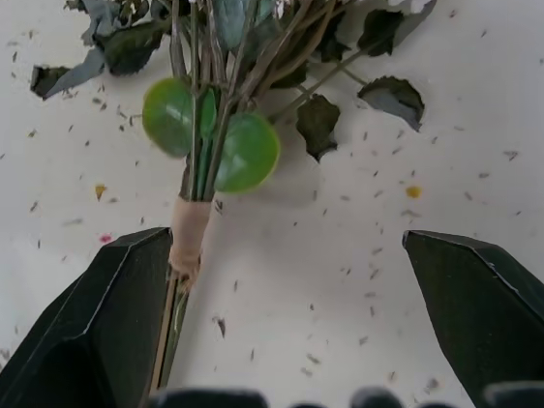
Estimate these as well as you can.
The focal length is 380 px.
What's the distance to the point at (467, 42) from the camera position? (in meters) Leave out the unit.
0.17
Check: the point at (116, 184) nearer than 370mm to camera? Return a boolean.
True
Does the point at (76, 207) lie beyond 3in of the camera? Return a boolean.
True
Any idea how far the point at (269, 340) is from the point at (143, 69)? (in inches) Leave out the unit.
5
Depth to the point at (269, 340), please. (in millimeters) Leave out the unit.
161
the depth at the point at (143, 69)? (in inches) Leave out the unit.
6
